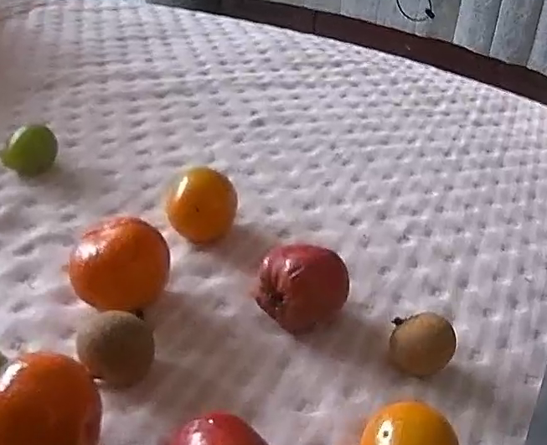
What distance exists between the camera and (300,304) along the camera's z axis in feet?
0.748

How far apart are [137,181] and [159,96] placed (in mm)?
119

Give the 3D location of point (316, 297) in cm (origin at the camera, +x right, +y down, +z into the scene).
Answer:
(1.6, 2.7, 22.8)

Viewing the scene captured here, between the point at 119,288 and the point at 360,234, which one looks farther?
the point at 360,234

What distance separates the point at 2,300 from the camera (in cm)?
23.3

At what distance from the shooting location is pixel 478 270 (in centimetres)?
29.4

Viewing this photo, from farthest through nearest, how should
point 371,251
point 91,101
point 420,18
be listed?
point 420,18
point 91,101
point 371,251

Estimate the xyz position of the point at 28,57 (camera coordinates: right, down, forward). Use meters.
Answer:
(-0.196, -0.140, 0.469)

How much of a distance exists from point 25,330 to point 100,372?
0.142ft

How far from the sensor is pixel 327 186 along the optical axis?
34.3cm

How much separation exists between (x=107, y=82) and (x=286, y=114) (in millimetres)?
132

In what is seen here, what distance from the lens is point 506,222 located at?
340 mm

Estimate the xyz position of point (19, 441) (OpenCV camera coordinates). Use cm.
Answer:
(-6.6, 5.6, 14.4)

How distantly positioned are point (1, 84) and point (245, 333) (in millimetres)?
301

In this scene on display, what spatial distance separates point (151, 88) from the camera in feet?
1.424

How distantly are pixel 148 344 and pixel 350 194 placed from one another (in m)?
0.168

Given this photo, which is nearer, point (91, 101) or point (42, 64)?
point (91, 101)

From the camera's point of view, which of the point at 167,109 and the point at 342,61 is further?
the point at 342,61

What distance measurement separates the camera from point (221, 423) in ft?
0.455

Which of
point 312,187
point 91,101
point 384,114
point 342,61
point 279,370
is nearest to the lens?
point 279,370

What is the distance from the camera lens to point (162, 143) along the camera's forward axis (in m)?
0.364

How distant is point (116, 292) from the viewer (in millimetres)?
224

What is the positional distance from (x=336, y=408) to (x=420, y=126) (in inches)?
10.92
